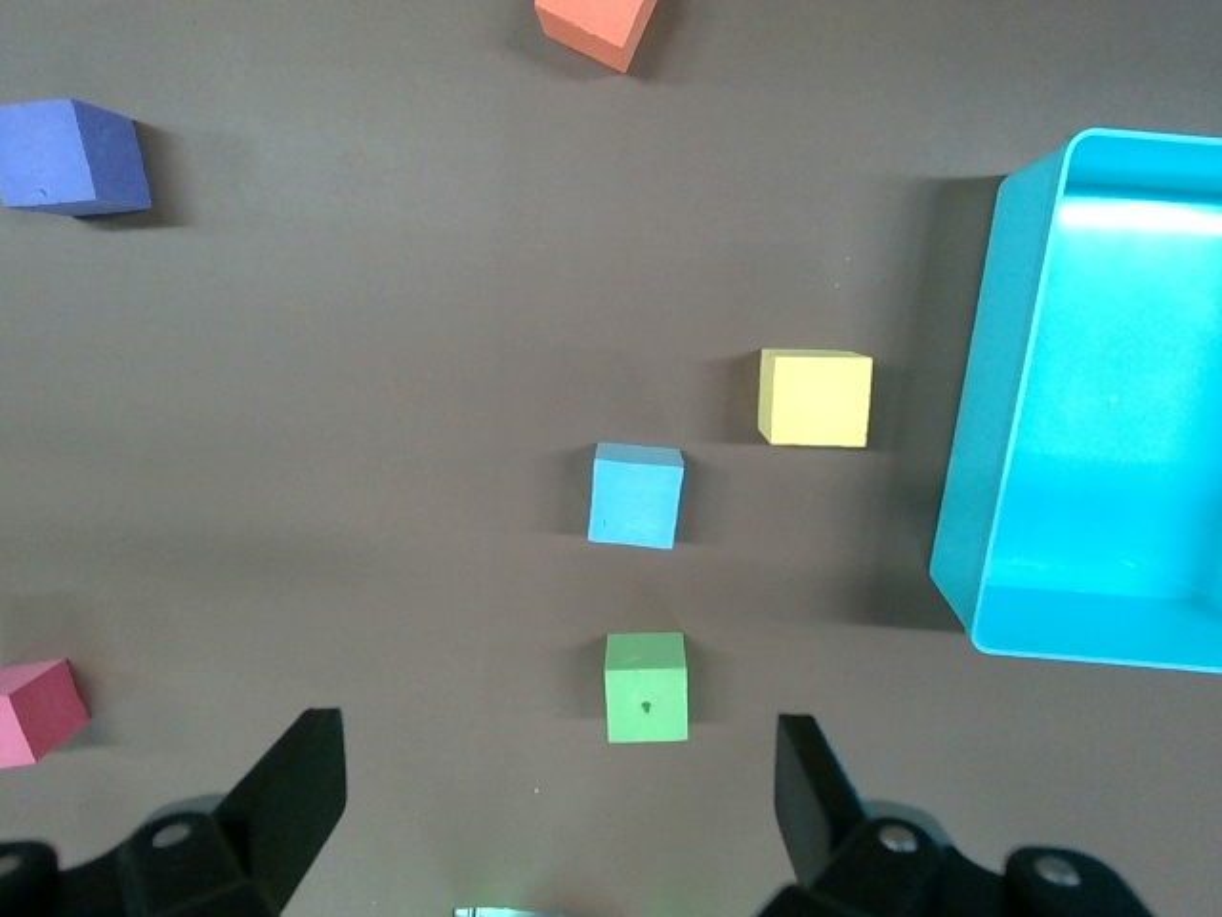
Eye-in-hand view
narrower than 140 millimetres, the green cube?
Yes.
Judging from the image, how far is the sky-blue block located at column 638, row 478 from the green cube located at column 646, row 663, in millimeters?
The Euclidean distance from the sky-blue block located at column 638, row 478 to the green cube located at column 646, row 663 measures 143 millimetres.
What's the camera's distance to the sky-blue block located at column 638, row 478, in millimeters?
Along the camera's viewing axis, the sky-blue block located at column 638, row 478 is 508 millimetres out.
